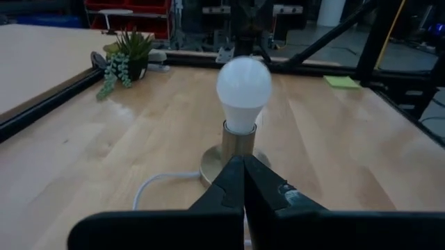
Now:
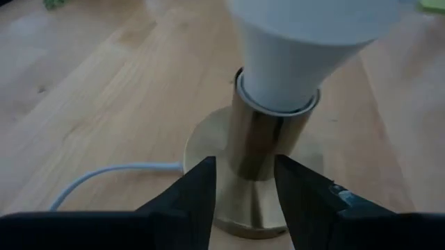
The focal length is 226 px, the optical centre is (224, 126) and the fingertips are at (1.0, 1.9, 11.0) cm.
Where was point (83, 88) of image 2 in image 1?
[133, 142]
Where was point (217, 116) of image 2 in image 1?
[215, 147]
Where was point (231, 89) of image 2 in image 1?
[218, 136]
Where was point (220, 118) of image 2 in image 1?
[217, 147]
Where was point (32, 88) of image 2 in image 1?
[104, 144]
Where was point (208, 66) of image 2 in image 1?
[203, 126]
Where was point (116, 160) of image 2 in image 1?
[163, 174]
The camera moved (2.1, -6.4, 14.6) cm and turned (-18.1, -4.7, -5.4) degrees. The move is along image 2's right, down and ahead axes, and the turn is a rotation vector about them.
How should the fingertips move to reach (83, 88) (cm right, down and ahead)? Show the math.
Match in image 1: (133, 142)
Lens distortion: small
Corrected for the turn = (133, 142) rotated by (18.1, 4.7, 5.4) degrees = (154, 62)
Shift in x = 154 - 83 = 71 px
Pixels from centre = 154 - 224 = -70 px
Depth = (focal length * move right - pixels from centre * move ahead) / shift = (226 * 2.1 - (-70) * 14.6) / 71 = (474.6 - (-1022)) / 71 = 1496.6 / 71 = 21.1 cm
Right of the camera = (x - centre x) * depth / focal length = (83 - 224) * 21.1 / 226 = -13.2 cm
Down from the camera = (y - centre y) * depth / focal length = (88 - 126) * 21.1 / 226 = -3.5 cm
From the fingertips = (right, down, depth) - fingertips = (-13.2, -3.5, 21.1) - (1.0, 1.9, 11.0) = (-14.2, -5.4, 10.1) cm
Between the fingers? no
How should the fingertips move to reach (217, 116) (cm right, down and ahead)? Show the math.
Match in image 1: (215, 147)
Lens distortion: small
Corrected for the turn = (215, 147) rotated by (18.1, 4.7, 5.4) degrees = (235, 75)
Shift in y = 75 - 116 = -41 px
Pixels from centre = 75 - 126 = -51 px
Depth = (focal length * move down - pixels from centre * move ahead) / shift = (226 * (-6.4) - (-51) * 14.6) / (-41) = (-1446.4 - (-744.6)) / (-41) = -701.8 / (-41) = 17.1 cm
Right of the camera = (x - centre x) * depth / focal length = (217 - 224) * 17.1 / 226 = -0.5 cm
Down from the camera = (y - centre y) * depth / focal length = (116 - 126) * 17.1 / 226 = -0.8 cm
From the fingertips = (right, down, depth) - fingertips = (-0.5, -0.8, 17.1) - (1.0, 1.9, 11.0) = (-1.5, -2.7, 6.1) cm
Between the fingers? no
